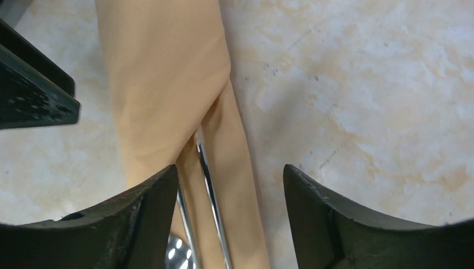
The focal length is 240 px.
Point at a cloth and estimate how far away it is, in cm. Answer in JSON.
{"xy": [163, 38], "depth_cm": 14.6}
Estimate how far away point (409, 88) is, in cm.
15.8
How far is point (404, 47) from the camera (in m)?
0.157
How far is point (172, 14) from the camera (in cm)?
14.4
